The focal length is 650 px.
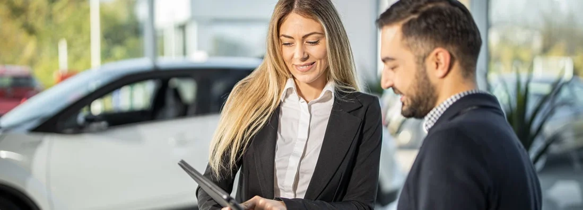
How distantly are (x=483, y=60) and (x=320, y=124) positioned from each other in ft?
12.8

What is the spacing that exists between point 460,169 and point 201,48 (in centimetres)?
667

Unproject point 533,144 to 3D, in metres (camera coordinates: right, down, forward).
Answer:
(1.67, 0.27, 4.48)

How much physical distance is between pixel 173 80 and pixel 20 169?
1.12m

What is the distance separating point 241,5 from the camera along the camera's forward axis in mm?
7566

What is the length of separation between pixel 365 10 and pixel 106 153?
3.53m

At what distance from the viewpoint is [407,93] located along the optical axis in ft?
4.06

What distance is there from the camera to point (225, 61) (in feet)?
15.3

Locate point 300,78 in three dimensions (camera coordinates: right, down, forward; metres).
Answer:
(0.03, -0.08, 1.93)

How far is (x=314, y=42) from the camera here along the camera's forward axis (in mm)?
1915

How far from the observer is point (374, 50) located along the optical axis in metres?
6.94

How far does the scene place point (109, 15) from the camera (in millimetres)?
7125

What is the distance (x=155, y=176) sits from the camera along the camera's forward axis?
4168 millimetres

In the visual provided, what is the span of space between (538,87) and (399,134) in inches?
85.3

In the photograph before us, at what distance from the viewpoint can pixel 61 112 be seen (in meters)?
4.12

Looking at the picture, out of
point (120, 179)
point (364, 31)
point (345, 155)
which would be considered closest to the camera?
point (345, 155)

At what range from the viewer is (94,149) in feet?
13.4

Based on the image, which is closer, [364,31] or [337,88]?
[337,88]

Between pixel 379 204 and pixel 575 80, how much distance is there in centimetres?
185

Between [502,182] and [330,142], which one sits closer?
[502,182]

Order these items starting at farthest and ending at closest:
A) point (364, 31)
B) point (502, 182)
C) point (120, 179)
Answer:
1. point (364, 31)
2. point (120, 179)
3. point (502, 182)

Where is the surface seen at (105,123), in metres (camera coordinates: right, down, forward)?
(-1.19, 0.12, 4.18)

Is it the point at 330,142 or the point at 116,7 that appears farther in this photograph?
the point at 116,7
